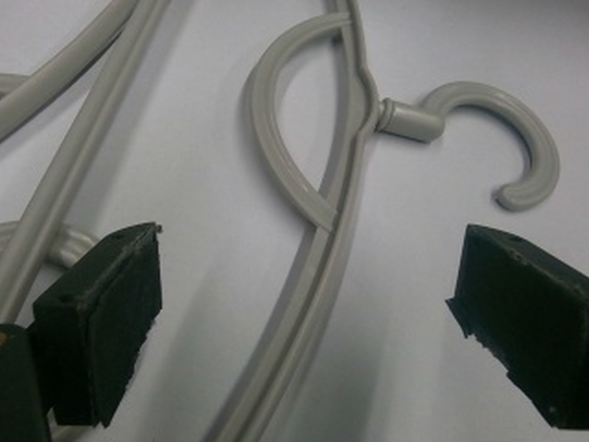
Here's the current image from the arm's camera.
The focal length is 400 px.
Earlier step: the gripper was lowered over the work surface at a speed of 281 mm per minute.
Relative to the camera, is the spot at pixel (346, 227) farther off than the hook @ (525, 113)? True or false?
false

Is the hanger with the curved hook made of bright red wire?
No, it looks like grey plastic.

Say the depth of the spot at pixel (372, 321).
13.3 cm

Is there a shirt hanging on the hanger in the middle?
No, there is no shirt on the hanger.

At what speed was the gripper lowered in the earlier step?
281 mm per minute

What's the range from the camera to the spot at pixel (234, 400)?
11.3 cm

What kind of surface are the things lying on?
A plain, pale, smooth surface.

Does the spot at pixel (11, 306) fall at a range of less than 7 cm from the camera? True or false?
false

